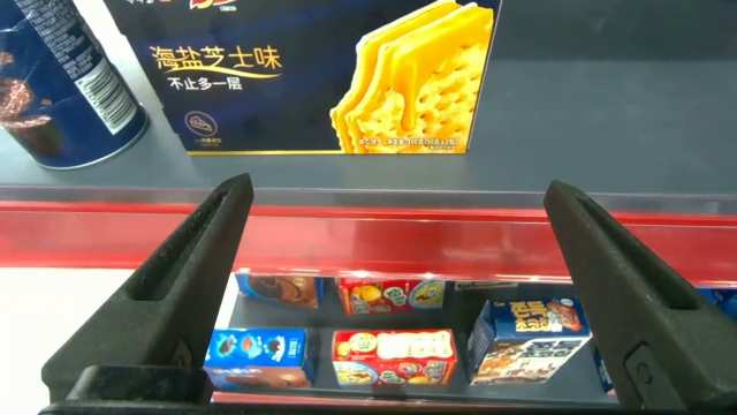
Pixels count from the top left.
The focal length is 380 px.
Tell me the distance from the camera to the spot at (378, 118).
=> around 0.193m
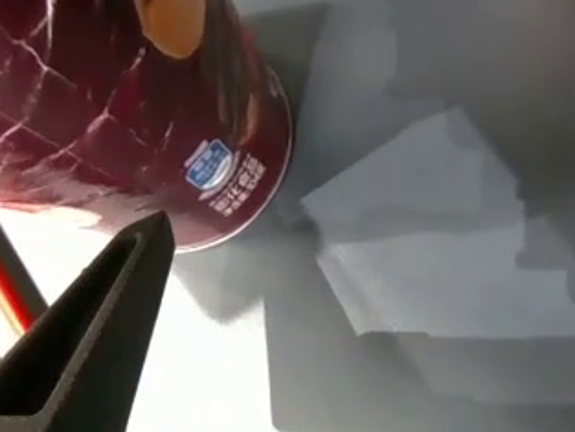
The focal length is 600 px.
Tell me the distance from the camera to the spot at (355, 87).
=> around 0.196m
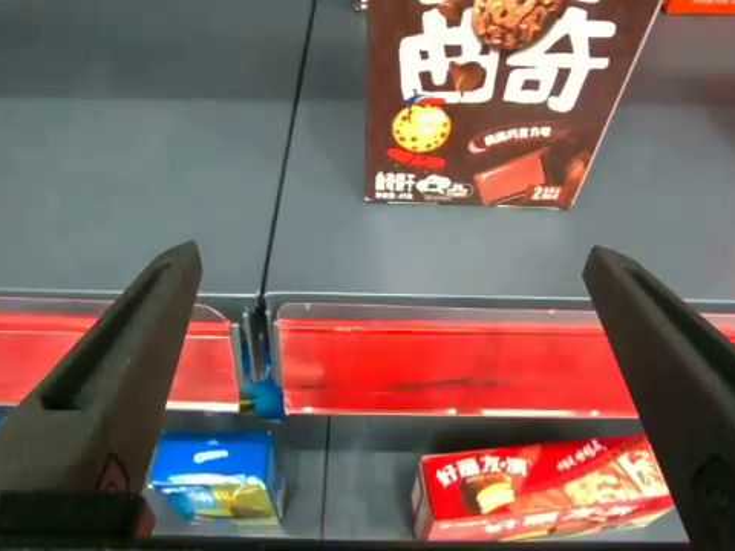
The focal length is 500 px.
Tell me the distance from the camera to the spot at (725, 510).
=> around 0.075m
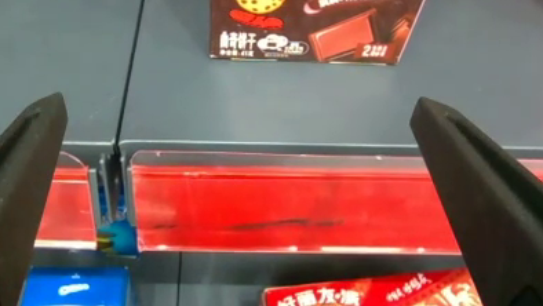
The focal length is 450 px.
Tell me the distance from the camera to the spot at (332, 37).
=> around 0.240m
